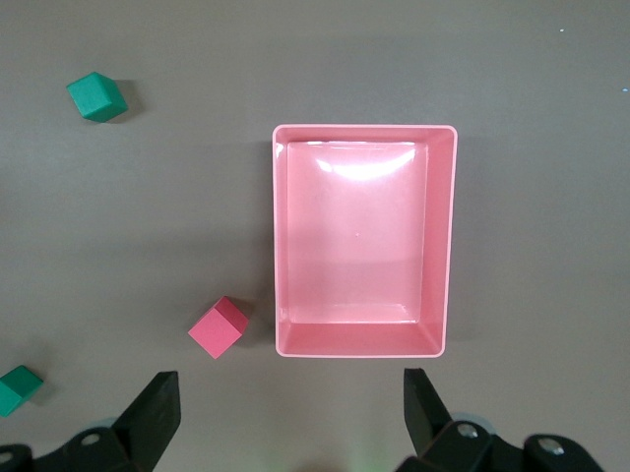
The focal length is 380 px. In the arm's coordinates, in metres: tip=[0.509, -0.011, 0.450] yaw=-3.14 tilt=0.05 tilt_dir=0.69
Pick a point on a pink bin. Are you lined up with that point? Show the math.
Pink bin: at (444, 247)
Spot straight below the gripper: (317, 234)
Gap right in the image: about 0.177 m
Gap up in the image: about -0.008 m
Image right, in the arm's axes = (cos(yaw), sin(yaw)) = (cos(-3.14), sin(-3.14)) = (-1.000, -0.002)
Image up, in the arm's axes = (-sin(yaw), cos(yaw)) = (0.002, -1.000)
Move = gap right * image right + gap up * image up = 0.177 * (-1.000, -0.002) + (-0.008) * (0.002, -1.000) = (-0.177, 0.008) m
Goal = tip + move = (0.509, -0.011) + (-0.177, 0.008) = (0.332, -0.003) m
Distance to move = sqrt((-0.177)^2 + 0.008^2) = 0.177 m
Lined up (within 0.02 m)? 0.177 >= 0.02, so no
